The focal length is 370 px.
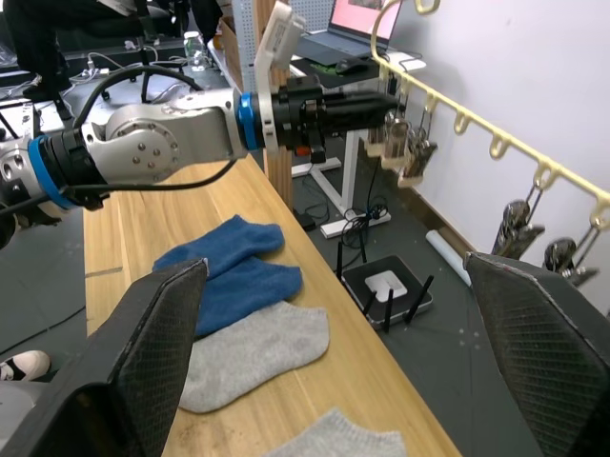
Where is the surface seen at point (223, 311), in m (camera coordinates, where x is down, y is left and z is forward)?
(0.101, 0.097, 0.436)

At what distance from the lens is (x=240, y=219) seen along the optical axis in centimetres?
55.9

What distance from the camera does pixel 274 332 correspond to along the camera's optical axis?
42.2cm

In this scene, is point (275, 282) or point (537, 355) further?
point (275, 282)

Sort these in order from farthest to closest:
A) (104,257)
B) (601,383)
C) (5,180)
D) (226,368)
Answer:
(104,257) > (226,368) > (5,180) > (601,383)

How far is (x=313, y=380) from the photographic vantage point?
0.39m

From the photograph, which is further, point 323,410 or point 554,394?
point 323,410

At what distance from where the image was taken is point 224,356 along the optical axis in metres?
0.40

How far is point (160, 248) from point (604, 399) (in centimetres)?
54.7

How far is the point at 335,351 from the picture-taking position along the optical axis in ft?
1.35

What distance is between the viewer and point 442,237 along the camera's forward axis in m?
1.43

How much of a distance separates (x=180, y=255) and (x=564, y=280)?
479 millimetres

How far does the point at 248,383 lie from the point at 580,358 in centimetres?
35.7

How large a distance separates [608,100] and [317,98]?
84.8 centimetres

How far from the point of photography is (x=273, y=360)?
396 mm

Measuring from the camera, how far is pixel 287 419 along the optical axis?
356 millimetres

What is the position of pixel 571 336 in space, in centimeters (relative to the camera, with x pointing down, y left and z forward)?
(2.0, -4.7, 6.5)

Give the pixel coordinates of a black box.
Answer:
[386, 287]
